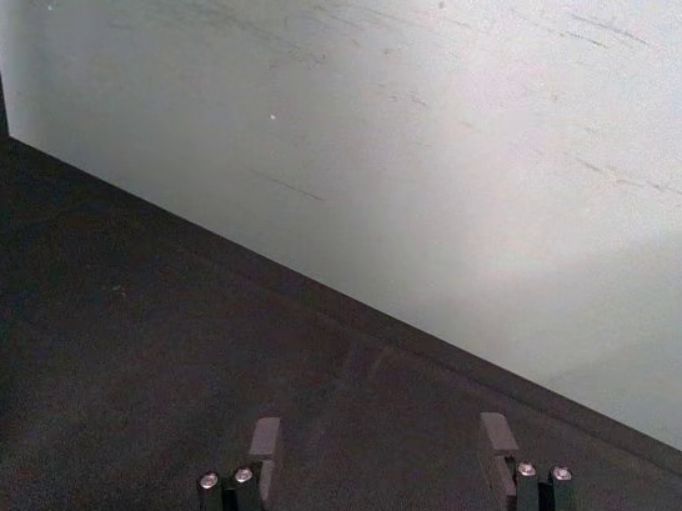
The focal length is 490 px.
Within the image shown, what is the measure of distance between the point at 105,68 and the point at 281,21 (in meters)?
0.314

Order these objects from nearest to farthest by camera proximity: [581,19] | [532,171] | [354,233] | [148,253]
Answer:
[148,253] < [581,19] < [532,171] < [354,233]

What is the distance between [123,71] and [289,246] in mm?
376

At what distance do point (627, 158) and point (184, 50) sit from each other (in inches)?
24.32

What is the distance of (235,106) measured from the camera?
2.372 ft

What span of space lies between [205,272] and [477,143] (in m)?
0.406

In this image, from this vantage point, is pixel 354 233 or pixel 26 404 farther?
pixel 354 233

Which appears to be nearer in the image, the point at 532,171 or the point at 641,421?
the point at 532,171

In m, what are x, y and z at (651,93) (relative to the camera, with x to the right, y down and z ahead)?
(0.354, -0.185, 0.550)

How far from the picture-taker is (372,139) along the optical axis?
0.675 m

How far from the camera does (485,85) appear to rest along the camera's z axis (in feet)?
1.983

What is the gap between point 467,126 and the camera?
629mm

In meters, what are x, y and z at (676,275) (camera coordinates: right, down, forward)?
(0.424, 0.025, 0.612)

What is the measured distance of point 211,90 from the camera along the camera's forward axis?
727 mm

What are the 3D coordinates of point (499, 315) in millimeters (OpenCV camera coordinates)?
(230, 87, 714)

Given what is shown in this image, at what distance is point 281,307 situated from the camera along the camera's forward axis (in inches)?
15.07

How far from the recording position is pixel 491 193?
0.651 metres

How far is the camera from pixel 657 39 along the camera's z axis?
0.529 m

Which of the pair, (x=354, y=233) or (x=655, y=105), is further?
(x=354, y=233)

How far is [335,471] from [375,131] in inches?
19.37

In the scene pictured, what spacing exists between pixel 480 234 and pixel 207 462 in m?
0.514

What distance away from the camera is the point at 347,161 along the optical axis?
27.49 inches

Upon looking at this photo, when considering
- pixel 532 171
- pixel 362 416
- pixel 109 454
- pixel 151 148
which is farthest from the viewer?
pixel 151 148
